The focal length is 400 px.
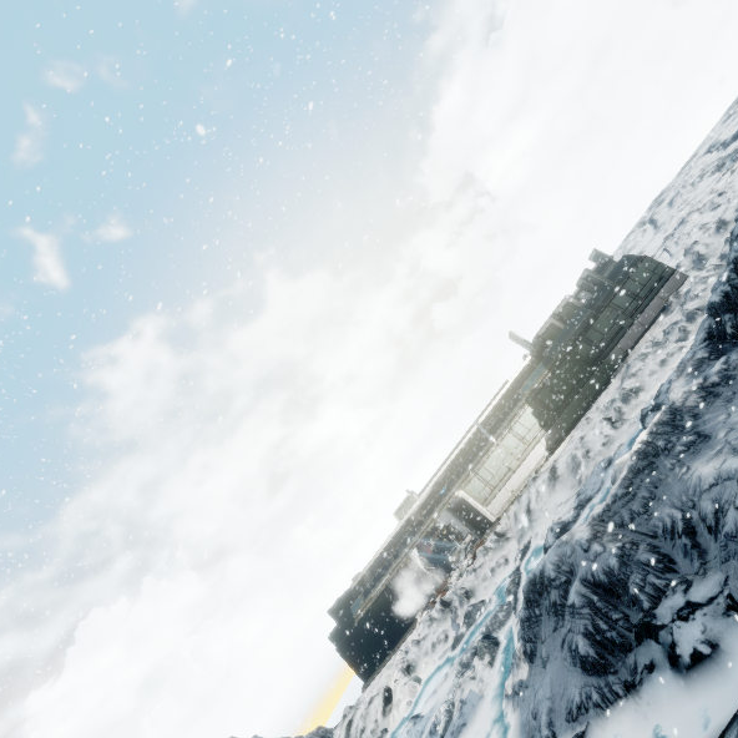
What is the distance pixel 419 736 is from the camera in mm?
15083

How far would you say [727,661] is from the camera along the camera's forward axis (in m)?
6.30

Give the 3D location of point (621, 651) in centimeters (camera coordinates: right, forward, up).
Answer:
(489, 793, -545)

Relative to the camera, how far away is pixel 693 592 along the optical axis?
23.9 ft

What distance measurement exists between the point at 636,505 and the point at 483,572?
1395 cm

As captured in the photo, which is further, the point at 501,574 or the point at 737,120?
the point at 737,120

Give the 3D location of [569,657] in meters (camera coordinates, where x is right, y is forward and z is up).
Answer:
(4.46, 9.11, -6.41)

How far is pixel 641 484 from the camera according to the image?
989cm

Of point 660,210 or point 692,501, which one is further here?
point 660,210

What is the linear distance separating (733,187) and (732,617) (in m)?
33.1

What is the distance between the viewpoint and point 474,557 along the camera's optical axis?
24.3 metres

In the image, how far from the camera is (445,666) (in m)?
19.1

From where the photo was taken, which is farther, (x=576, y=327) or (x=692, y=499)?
(x=576, y=327)

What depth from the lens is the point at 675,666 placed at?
690 centimetres

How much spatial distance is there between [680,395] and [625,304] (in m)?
15.0

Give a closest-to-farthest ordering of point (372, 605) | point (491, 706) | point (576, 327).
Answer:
point (491, 706)
point (576, 327)
point (372, 605)

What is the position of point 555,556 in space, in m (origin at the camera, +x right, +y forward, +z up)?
(5.02, 10.93, -5.04)

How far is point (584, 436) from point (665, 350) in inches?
225

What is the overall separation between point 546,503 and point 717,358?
35.5 ft

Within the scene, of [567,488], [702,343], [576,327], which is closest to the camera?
[702,343]

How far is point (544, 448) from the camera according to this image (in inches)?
974

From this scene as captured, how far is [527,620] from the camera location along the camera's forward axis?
11078 millimetres

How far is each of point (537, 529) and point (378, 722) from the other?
12.5m
